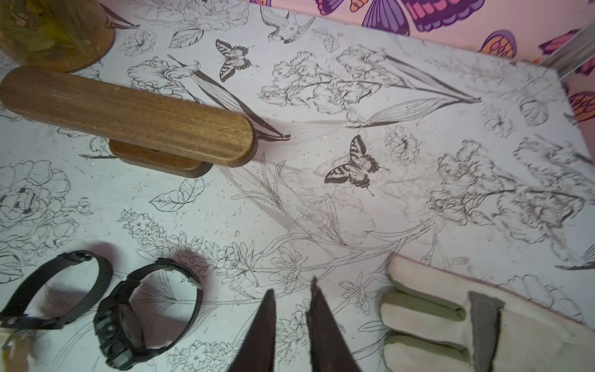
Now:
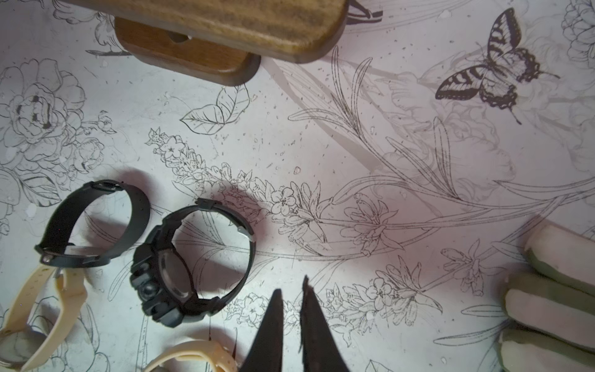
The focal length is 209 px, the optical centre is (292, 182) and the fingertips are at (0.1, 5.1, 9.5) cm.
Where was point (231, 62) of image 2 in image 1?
[193, 164]
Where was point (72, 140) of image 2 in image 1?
[48, 222]
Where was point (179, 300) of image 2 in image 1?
[132, 344]
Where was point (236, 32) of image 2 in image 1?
[195, 153]
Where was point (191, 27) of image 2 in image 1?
[168, 149]
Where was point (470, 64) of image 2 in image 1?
[342, 163]
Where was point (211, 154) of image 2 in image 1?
[171, 226]
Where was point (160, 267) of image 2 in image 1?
[120, 316]
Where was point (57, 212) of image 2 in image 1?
[24, 283]
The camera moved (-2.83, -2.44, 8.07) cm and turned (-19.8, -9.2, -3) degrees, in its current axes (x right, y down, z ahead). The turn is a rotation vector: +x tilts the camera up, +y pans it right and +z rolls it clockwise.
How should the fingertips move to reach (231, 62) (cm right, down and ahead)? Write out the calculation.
In image 1: (193, 164)
Lens distortion: small, but non-square pixels can throw off triangulation
Depth by eye ≈ 16.6 cm
Right of the camera ≈ -4.8 cm
Down from the camera ≈ -8.8 cm
Offset = (right, down, depth) - fingertips = (-4.8, -8.8, 16.6) - (0.1, 5.1, 9.5) = (-4.9, -13.9, 7.1) cm
Between the fingers? no
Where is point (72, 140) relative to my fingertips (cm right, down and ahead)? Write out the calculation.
In image 1: (48, 222)
Lens distortion: small
Without the rotation = (48, 222) rotated by (19.8, 9.2, 3) degrees = (115, 138)
Parallax in x = 115 - 72 = 43 px
Pixels from centre = 115 - 292 = -177 px
Depth = (focal length * move right - pixels from centre * move ahead) / parallax = (209 * (-2.83) - (-177) * 8.07) / 43 = (-591.47 - (-1428.39)) / 43 = 836.92 / 43 = 19.5 cm
Right of the camera ≈ -20.5 cm
Down from the camera ≈ -3.6 cm
Offset = (right, down, depth) - fingertips = (-20.5, -3.6, 19.5) - (0.1, 5.1, 9.5) = (-20.6, -8.7, 10.0) cm
Between the fingers? no
